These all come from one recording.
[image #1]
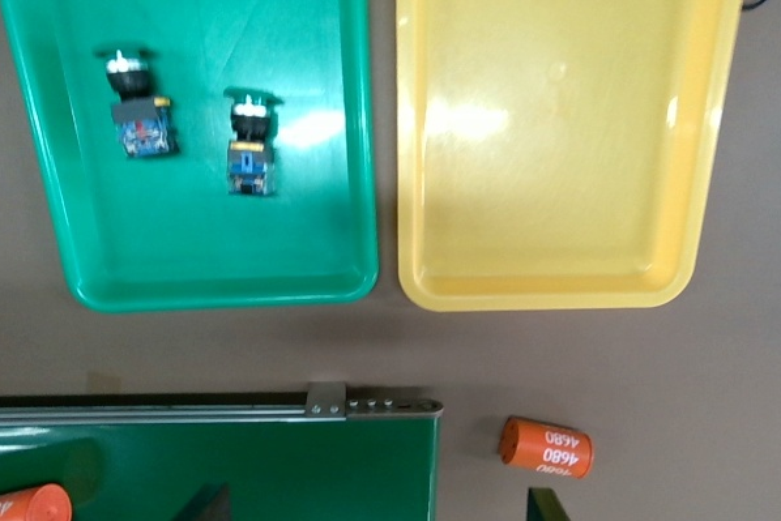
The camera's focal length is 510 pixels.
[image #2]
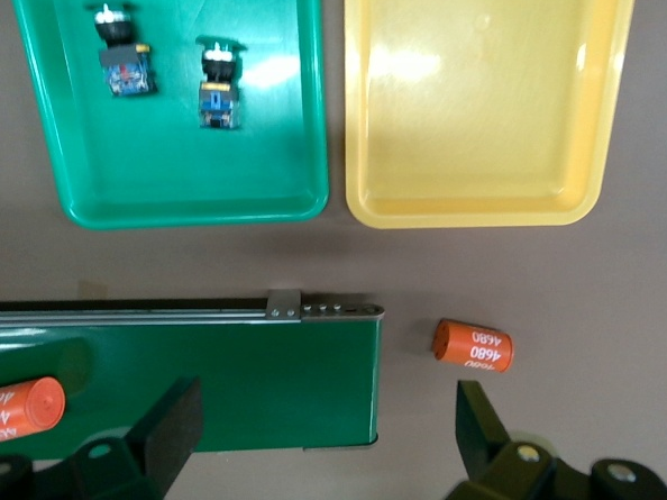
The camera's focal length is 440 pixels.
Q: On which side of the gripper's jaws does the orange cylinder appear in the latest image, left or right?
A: right
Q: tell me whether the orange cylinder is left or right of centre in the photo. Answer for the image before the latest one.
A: right
